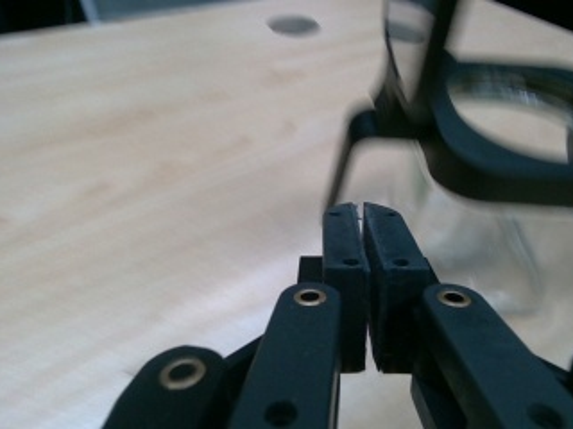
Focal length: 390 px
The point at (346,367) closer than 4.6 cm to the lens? no
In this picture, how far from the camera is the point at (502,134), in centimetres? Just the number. 25.4
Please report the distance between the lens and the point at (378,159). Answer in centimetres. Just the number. 23.6
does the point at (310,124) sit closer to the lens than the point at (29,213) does no
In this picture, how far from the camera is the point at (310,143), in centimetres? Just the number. 24.9
